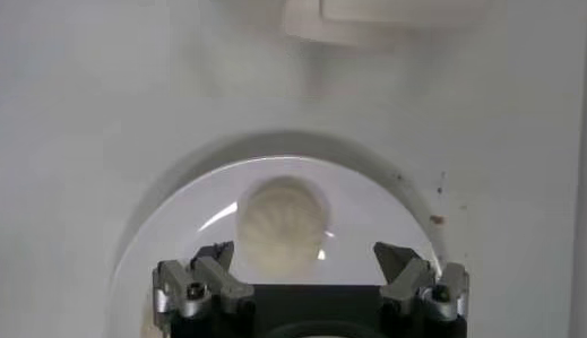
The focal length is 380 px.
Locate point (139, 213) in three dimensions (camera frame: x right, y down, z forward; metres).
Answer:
(-0.143, 0.041, 0.346)

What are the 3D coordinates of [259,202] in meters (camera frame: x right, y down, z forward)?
(-0.031, 0.031, 0.346)

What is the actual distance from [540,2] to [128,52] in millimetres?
413

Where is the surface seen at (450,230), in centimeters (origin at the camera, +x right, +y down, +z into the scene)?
(15.7, 6.1, 37.7)

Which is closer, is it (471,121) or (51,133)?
(51,133)

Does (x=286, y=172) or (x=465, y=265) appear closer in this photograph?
(x=286, y=172)

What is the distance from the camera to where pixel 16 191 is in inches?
13.15

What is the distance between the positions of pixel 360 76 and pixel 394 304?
263 millimetres

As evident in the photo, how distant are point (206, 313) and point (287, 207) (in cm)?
21.2

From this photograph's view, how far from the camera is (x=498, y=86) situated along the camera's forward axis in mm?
380

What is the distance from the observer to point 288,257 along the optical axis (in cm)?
35.5

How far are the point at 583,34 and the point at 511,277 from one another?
0.858 ft

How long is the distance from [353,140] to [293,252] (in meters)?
0.122

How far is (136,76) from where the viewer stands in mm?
345

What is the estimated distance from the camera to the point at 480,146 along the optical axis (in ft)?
1.243

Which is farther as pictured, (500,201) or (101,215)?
(500,201)

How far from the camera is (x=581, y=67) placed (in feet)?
1.273

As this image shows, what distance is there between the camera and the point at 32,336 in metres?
0.335

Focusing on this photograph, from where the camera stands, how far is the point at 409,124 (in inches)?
14.63

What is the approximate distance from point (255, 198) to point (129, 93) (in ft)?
0.500

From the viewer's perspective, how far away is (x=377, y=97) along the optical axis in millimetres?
368
